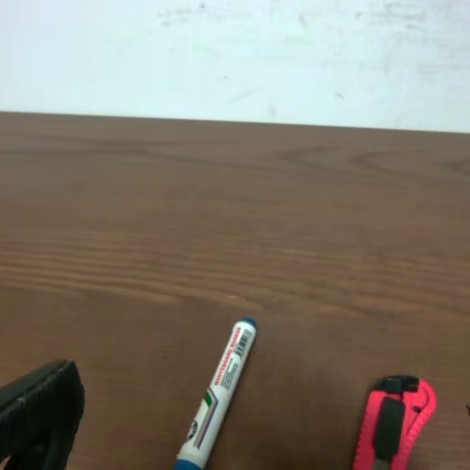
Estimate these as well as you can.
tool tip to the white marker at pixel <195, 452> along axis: 7 cm
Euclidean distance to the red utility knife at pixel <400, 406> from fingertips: 17 cm
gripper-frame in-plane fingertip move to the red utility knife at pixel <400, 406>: Right 7 cm and down 12 cm
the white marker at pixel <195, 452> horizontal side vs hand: Left
